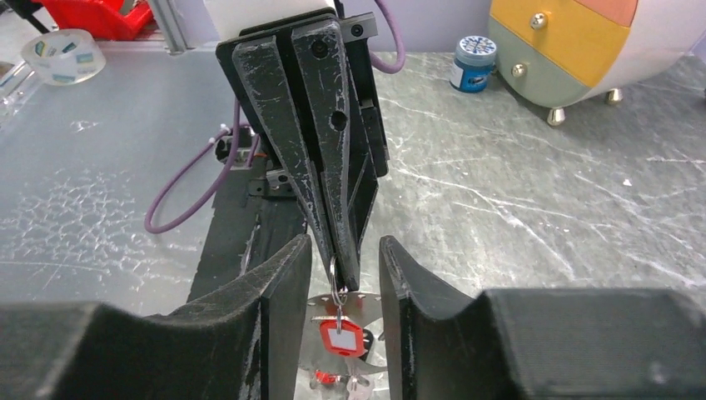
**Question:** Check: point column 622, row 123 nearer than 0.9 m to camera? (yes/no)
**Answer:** yes

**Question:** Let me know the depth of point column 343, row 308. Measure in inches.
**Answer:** 7.0 in

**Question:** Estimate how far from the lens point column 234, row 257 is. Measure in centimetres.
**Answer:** 41.9 cm

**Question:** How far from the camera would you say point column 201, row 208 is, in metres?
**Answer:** 0.464 m

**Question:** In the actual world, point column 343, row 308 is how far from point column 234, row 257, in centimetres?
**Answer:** 27.8 cm

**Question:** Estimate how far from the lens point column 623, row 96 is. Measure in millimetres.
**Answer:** 611 mm

